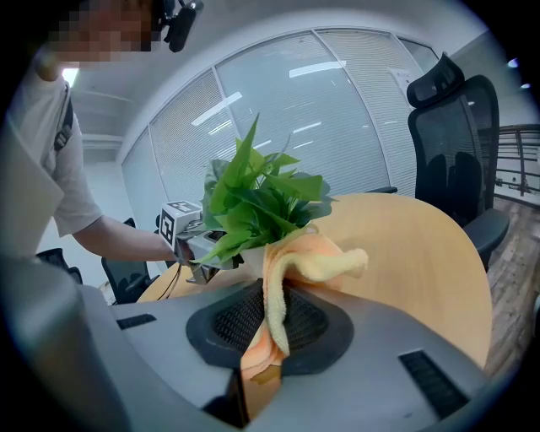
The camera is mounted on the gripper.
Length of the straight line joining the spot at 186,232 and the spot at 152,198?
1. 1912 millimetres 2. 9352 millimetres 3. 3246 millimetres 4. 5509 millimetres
1
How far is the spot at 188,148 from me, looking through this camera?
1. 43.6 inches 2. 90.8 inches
1
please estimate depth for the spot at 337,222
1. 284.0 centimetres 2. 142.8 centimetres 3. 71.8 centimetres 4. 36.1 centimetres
4
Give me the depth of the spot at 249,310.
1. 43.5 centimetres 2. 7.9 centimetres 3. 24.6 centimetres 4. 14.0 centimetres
2
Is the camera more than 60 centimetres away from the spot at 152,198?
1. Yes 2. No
1
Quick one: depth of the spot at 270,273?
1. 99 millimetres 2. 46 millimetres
1
